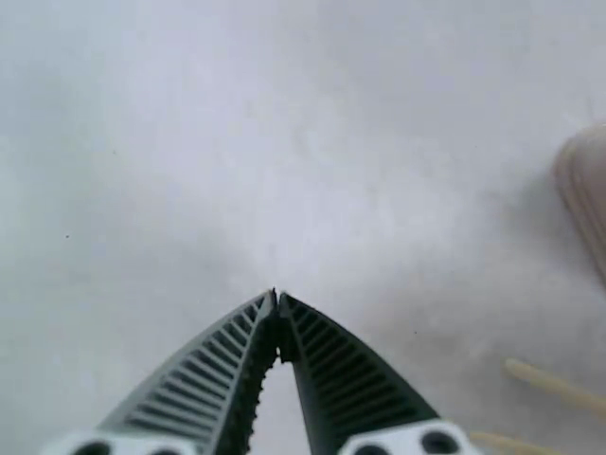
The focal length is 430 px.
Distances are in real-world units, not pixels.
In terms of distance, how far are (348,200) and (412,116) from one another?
0.036m

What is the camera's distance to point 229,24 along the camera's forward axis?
15.2 cm

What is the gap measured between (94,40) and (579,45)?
6.64 inches

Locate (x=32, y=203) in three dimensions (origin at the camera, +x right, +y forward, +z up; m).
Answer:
(-0.094, 0.157, 0.007)

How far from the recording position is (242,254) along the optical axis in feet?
0.495

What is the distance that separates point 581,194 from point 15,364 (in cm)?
20.8

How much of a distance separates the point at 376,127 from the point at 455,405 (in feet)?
0.324

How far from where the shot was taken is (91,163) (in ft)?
0.506

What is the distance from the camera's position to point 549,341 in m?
0.146

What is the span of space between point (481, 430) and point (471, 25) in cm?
13.8

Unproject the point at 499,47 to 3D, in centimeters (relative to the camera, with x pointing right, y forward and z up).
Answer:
(7.0, 14.7, 5.9)

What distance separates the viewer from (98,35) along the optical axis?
154 mm

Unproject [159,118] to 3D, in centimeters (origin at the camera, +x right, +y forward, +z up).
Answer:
(-4.7, 15.3, 3.7)

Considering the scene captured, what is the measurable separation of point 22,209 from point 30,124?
0.102 feet

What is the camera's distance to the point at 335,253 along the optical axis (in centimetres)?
14.9

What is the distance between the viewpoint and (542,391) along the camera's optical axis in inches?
5.78

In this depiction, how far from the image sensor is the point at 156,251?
15.3cm

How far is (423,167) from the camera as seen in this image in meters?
0.148
